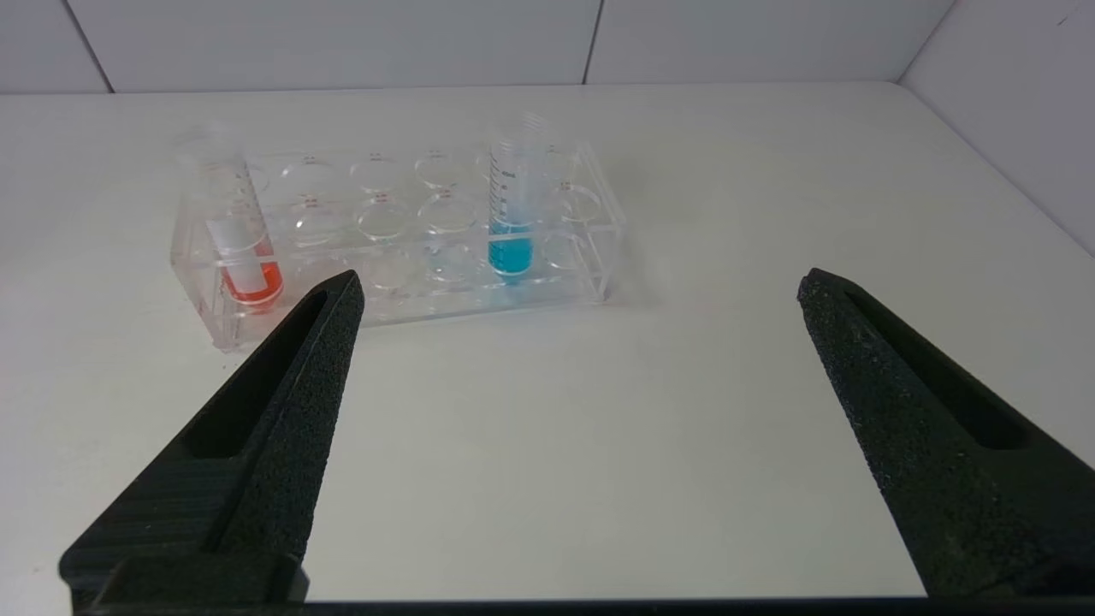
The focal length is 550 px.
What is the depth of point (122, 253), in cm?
35.3
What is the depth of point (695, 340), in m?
0.383
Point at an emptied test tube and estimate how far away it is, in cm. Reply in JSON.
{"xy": [233, 221], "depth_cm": 27.1}
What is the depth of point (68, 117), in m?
0.413
